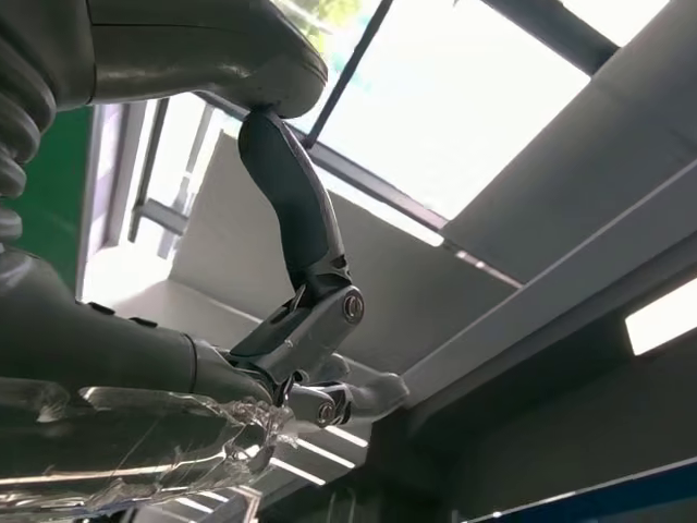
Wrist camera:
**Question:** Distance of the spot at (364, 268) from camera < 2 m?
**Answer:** No

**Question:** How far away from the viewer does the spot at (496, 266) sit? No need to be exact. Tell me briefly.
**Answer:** Approximately 3.6 m.

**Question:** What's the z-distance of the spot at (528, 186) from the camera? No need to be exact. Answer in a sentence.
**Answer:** It's about 3.1 m away.

